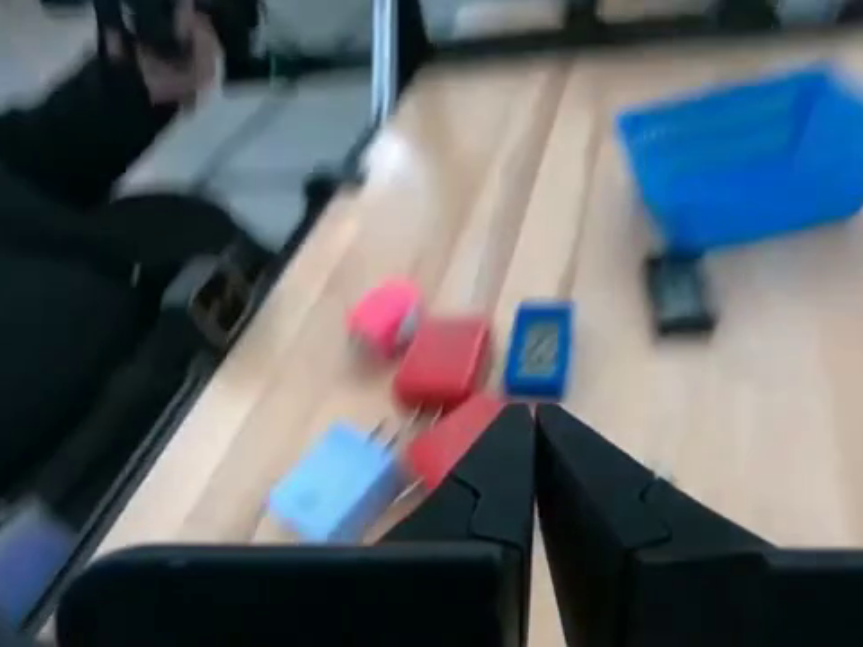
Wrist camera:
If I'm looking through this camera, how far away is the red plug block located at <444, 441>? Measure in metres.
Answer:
around 0.289 metres
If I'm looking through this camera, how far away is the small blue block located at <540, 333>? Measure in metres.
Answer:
around 0.347 metres
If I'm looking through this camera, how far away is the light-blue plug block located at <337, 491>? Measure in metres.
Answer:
around 0.282 metres
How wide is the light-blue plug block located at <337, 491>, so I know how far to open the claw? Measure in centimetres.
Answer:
around 5.7 centimetres
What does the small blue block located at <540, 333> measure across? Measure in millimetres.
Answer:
around 34 millimetres
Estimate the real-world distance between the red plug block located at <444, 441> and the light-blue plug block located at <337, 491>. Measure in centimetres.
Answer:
around 5.7 centimetres
